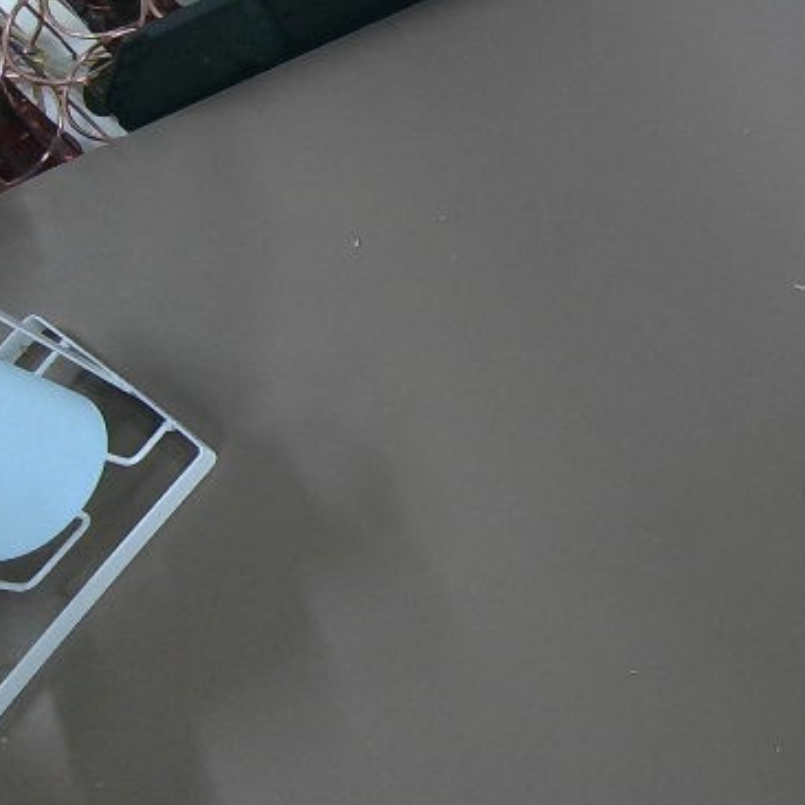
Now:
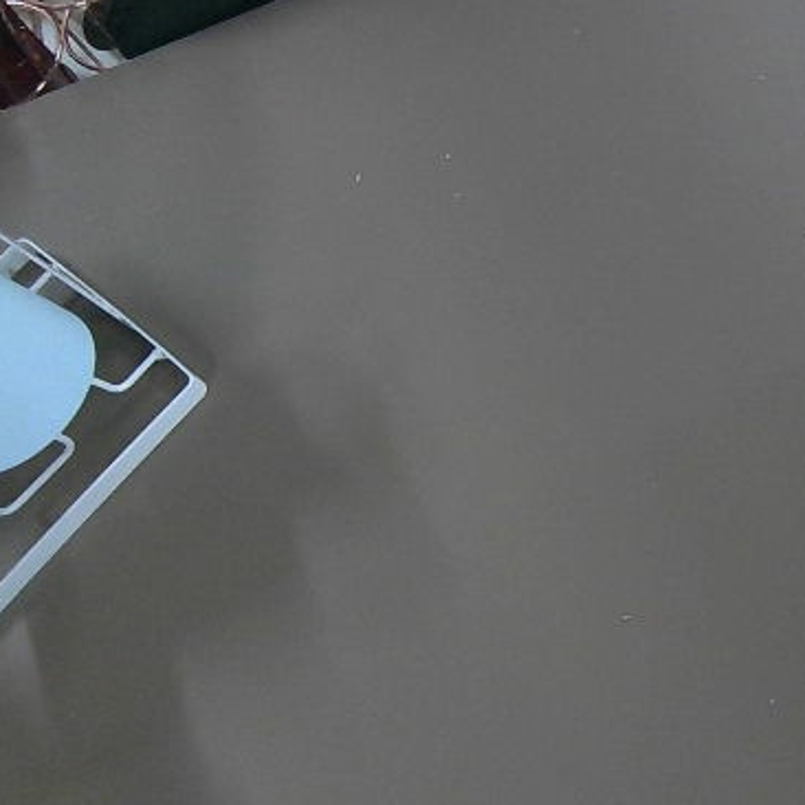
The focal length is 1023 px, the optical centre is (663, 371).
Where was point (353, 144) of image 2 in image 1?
[351, 209]
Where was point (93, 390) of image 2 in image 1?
[108, 465]
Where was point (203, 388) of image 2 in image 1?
[213, 457]
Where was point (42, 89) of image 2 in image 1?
[46, 161]
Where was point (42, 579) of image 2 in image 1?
[63, 651]
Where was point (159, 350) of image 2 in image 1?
[168, 422]
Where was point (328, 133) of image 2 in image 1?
[327, 199]
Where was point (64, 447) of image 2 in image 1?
[82, 522]
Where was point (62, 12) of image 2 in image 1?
[63, 86]
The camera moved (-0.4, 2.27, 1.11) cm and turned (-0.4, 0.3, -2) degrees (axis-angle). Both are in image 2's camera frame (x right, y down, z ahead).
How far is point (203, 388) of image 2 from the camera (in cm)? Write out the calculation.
Same point in image 1: (213, 457)
Lens distortion: small
Without the rotation = (213, 457) rotated by (0.4, -0.3, 2) degrees = (204, 434)
Shift in y = 434 - 388 = 46 px
Pixels from centre = 434 - 371 = 63 px
Depth = (focal length · move down - pixels from centre · move ahead) / shift = (1023 · 2.27 - 63 · 1.11) / 46 = (2322.21 - 69.93) / 46 = 2252.28 / 46 = 49.0 cm
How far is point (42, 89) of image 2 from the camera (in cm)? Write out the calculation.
Same point in image 1: (46, 161)
Lens distortion: small
Without the rotation = (46, 161) rotated by (0.4, -0.3, 2) degrees = (46, 131)
Shift in y = 131 - 89 = 42 px
Pixels from centre = 131 - 371 = -240 px
Depth = (focal length · move down - pixels from centre · move ahead) / shift = (1023 · 2.27 - (-240) · 1.11) / 42 = (2322.21 - (-266.4)) / 42 = 2588.61 / 42 = 61.6 cm
